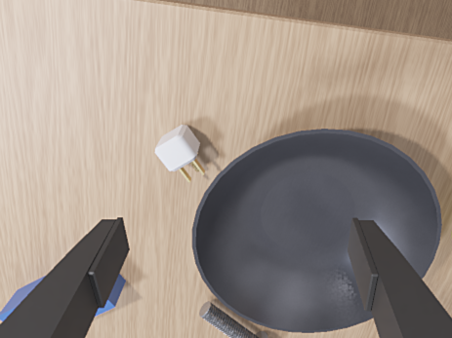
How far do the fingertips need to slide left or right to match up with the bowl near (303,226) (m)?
right: 0.048 m
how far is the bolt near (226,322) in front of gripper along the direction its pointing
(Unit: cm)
11.0 cm
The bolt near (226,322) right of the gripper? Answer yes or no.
no
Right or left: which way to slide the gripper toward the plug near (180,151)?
left
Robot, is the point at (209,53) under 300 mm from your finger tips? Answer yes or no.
yes
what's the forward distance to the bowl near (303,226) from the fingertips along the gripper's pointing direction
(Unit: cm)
13.4 cm
